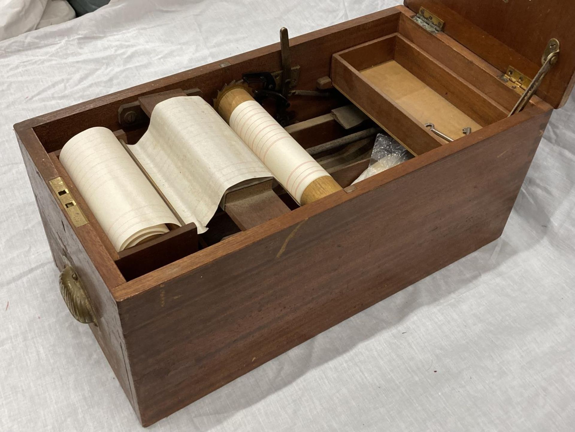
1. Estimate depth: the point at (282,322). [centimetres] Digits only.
133.5
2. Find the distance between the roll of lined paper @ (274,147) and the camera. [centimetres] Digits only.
134.1
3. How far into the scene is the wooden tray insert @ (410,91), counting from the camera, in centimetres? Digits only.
149.5
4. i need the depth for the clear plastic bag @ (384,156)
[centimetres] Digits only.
148.2
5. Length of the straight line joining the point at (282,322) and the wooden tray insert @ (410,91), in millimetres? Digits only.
396
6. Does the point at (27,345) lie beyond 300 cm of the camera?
No.
